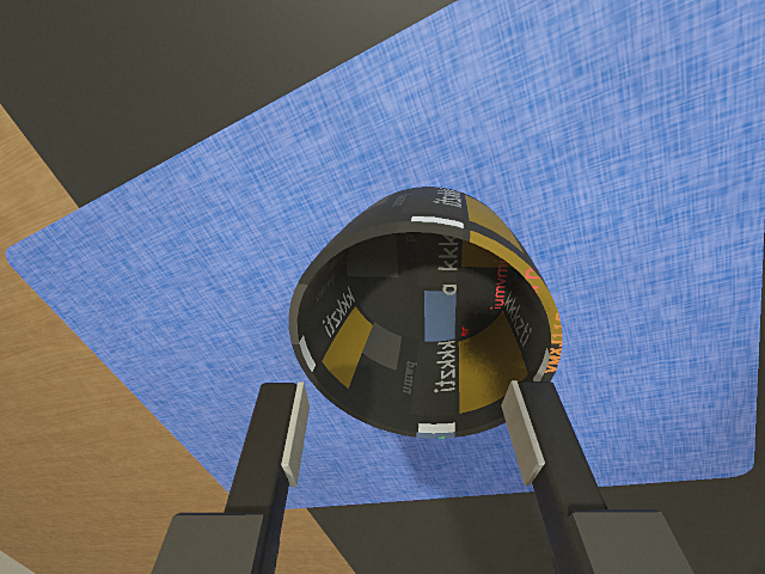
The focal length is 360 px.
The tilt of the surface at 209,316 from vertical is 90°.
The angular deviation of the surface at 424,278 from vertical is 90°.
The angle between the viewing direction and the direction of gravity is 32°.
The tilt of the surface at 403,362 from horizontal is 84°.
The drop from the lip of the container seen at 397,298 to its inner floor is 70 millimeters.
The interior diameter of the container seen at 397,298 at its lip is 113 millimeters.
